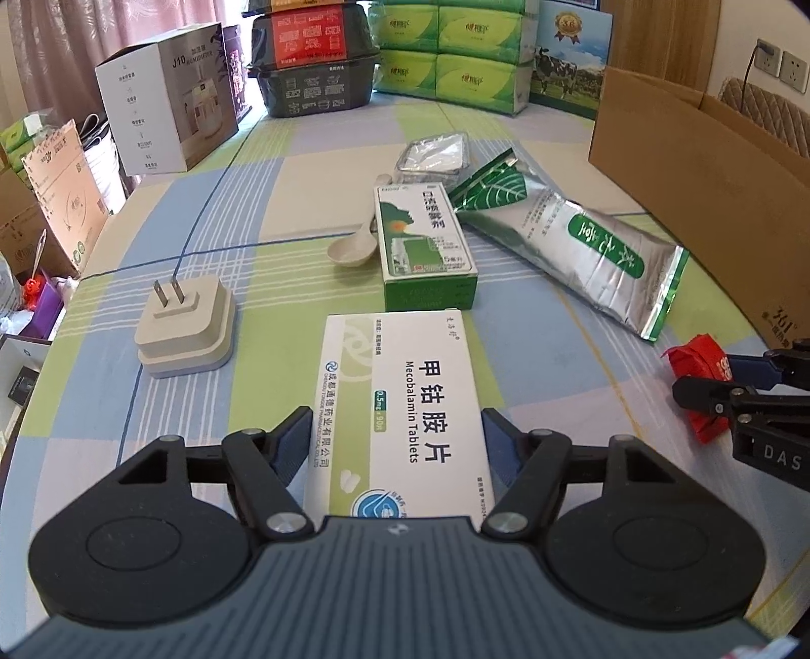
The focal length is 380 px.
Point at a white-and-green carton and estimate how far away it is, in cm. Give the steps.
Position in the image: (429, 266)
Endpoints: (380, 252), (467, 243)
Apparent size = sqrt((467 - 380)^2 + (252 - 243)^2) = 87 px
Actual size: about 5.5 cm
Distance = focal length * actual size / apparent size = 380 * 5.5 / 87 = 24.0 cm
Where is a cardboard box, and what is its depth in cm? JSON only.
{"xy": [167, 95], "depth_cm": 31.6}
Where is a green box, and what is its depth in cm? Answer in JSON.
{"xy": [468, 81], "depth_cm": 47.9}
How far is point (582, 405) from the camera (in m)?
0.185
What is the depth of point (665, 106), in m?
0.243
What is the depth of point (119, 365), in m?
0.207
